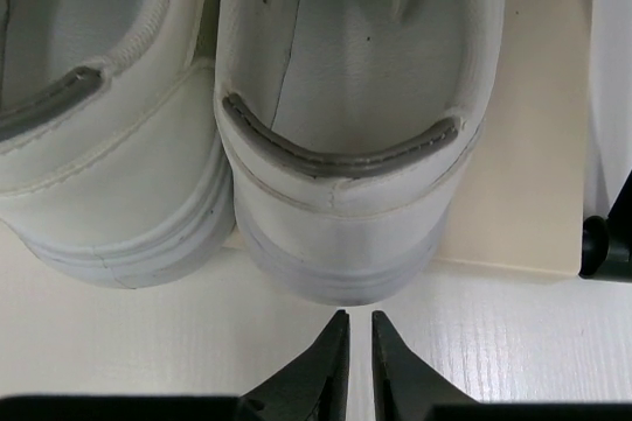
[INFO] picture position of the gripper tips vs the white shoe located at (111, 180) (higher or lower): lower
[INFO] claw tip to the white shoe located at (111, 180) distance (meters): 0.081
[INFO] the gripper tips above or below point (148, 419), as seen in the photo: above
